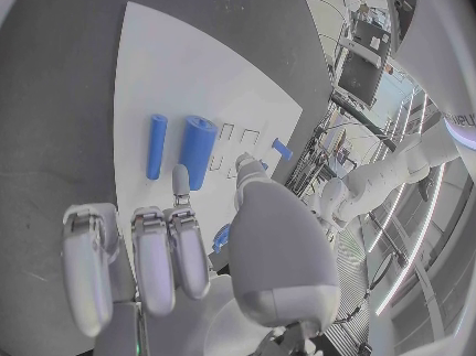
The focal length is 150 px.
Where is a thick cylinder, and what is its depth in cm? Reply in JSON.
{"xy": [198, 152], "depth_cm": 13.7}
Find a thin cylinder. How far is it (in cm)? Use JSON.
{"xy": [155, 144], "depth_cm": 12.1}
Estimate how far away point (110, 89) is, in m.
0.087
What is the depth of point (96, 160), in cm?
10.6
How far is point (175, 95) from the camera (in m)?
0.121
